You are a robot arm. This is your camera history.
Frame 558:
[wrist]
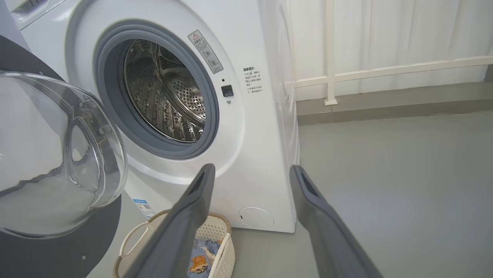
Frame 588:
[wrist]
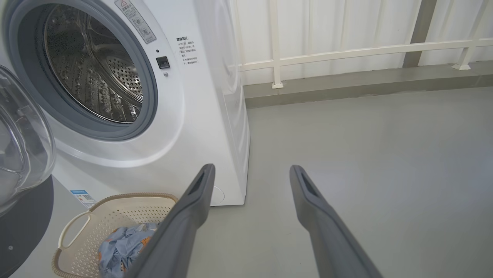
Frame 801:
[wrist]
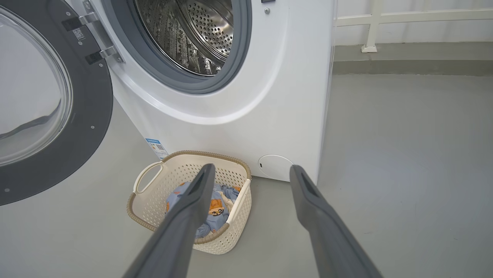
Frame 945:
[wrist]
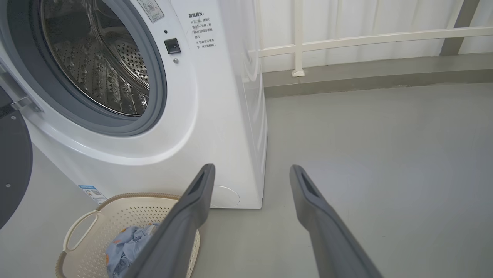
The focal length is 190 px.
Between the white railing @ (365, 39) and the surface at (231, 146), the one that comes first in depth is the surface at (231, 146).
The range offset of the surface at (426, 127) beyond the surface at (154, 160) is 235 millimeters.
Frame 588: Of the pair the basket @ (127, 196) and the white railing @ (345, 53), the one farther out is the white railing.
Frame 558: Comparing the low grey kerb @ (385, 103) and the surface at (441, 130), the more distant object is the low grey kerb @ (385, 103).
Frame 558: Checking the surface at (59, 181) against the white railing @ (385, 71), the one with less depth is the surface at (59, 181).
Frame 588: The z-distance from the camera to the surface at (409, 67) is 1124 millimeters.
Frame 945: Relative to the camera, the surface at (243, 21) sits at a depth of 369 millimeters.
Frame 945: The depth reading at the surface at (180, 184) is 497 millimeters.
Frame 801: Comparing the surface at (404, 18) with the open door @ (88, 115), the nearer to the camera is the open door @ (88, 115).
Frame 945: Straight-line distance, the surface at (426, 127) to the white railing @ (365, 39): 512 millimeters.
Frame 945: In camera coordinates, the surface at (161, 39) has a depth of 290 millimeters.
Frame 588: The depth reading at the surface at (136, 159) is 512 millimeters.
